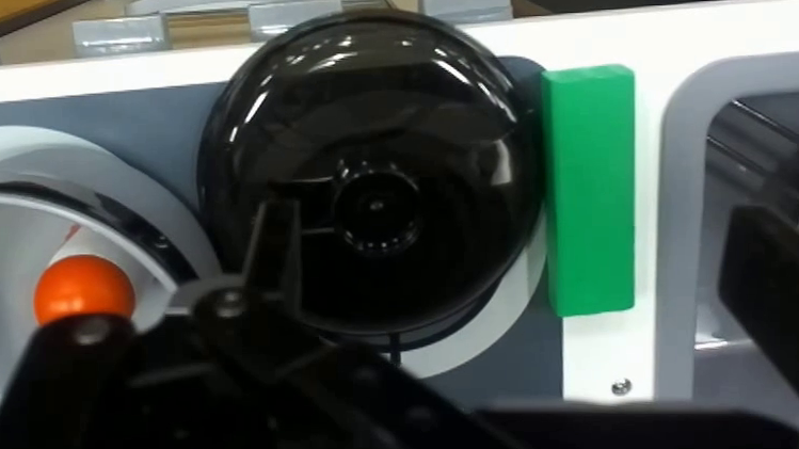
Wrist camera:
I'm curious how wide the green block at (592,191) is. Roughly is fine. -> Maybe 3 cm.
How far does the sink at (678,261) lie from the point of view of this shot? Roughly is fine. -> 30 cm from the camera.
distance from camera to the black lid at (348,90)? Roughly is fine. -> Approximately 26 cm.
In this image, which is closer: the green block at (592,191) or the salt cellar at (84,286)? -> The salt cellar is closer to the camera.
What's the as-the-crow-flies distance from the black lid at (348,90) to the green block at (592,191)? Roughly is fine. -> It comes to 9 cm.
